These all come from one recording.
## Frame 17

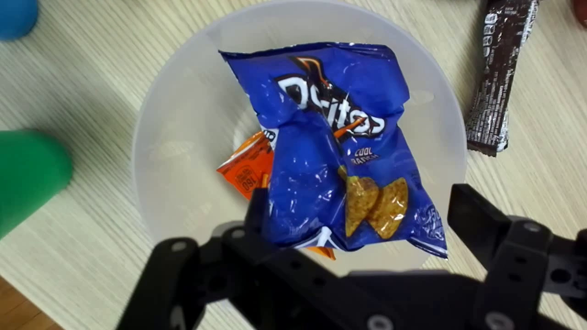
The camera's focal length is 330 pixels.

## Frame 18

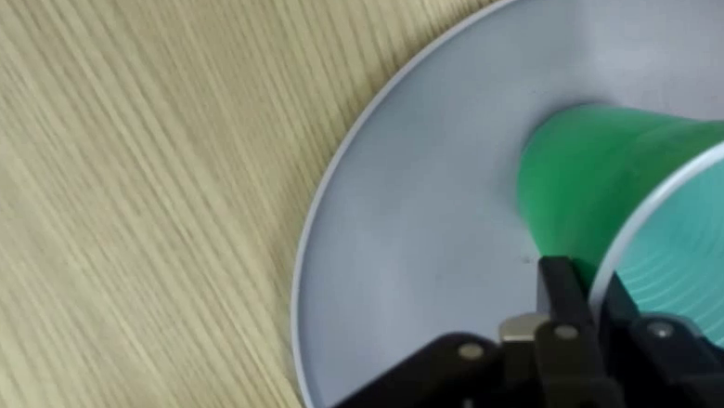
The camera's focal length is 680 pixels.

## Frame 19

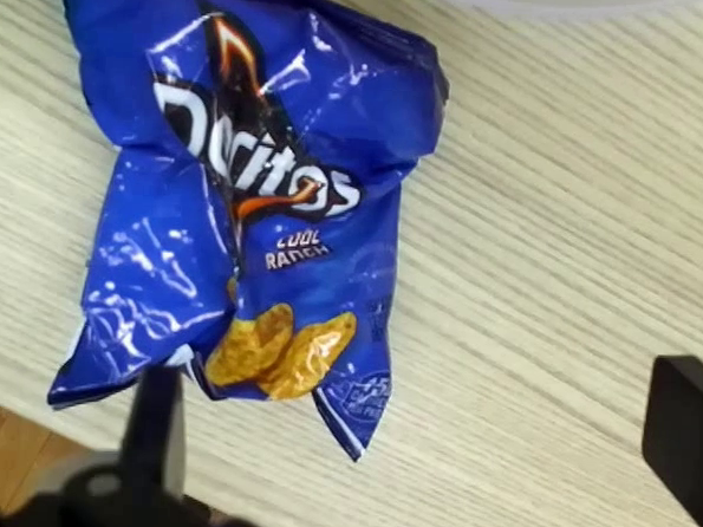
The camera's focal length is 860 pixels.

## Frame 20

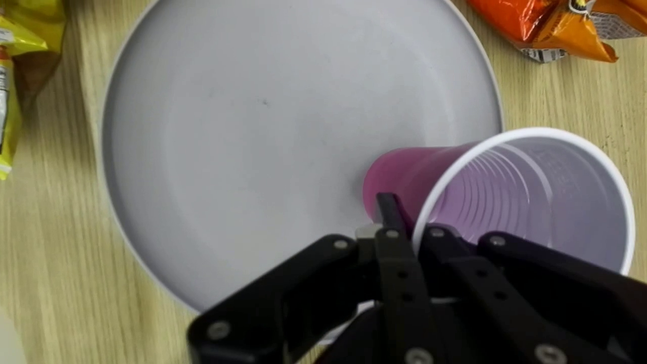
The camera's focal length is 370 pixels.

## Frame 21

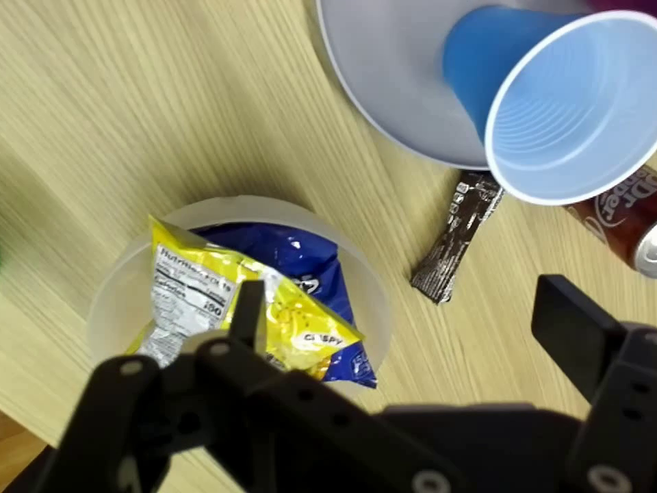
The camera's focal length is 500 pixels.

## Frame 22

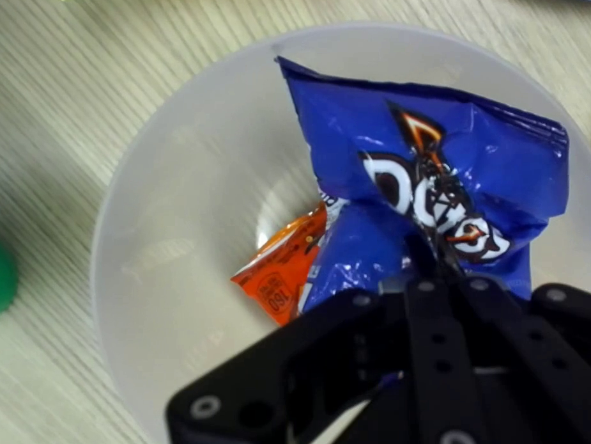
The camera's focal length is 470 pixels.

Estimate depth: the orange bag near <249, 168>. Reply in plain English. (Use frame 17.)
The picture puts the orange bag near <249, 168> at a depth of 9.8 inches.
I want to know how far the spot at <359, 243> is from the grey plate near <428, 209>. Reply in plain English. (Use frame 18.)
Measured point to point, the spot at <359, 243> and the grey plate near <428, 209> are 1.2 inches apart.
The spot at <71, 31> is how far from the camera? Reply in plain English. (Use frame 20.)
The camera is separated from the spot at <71, 31> by 9.4 inches.
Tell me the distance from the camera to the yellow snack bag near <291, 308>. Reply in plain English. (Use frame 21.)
Looking through the camera, the yellow snack bag near <291, 308> is about 10.2 inches away.
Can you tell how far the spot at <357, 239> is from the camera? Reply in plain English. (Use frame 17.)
The z-distance from the camera to the spot at <357, 239> is 7.0 inches.
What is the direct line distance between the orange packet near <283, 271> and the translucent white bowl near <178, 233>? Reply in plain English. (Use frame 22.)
As the crow flies, the orange packet near <283, 271> to the translucent white bowl near <178, 233> is 2.0 inches.
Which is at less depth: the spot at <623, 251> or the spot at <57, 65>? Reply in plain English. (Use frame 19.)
Comparing the spot at <623, 251> and the spot at <57, 65>, the smaller distance from the camera belongs to the spot at <57, 65>.
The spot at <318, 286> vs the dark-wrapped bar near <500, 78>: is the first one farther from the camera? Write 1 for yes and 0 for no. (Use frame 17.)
0
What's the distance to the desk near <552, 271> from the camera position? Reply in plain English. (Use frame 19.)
The depth of the desk near <552, 271> is 12.1 inches.
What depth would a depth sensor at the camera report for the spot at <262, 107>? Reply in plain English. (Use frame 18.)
The range from the camera to the spot at <262, 107> is 9.9 inches.
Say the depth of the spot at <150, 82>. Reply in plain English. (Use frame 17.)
The depth of the spot at <150, 82> is 10.4 inches.
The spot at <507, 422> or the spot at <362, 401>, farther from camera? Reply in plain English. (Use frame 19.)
Of the pair the spot at <507, 422> and the spot at <362, 401>, the one farther out is the spot at <507, 422>.
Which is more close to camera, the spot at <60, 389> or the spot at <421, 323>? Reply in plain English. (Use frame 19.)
The nearer to the camera, of the spot at <60, 389> and the spot at <421, 323>, is the spot at <60, 389>.
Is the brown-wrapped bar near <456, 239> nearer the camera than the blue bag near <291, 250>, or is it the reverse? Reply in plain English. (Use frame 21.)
Of the brown-wrapped bar near <456, 239> and the blue bag near <291, 250>, the camera is closer to the blue bag.
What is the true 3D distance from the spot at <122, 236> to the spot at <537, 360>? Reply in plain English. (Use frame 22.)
As the crow flies, the spot at <122, 236> to the spot at <537, 360> is 5.8 inches.
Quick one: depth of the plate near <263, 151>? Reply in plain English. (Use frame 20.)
Judging by eye, the plate near <263, 151> is 9.9 inches from the camera.
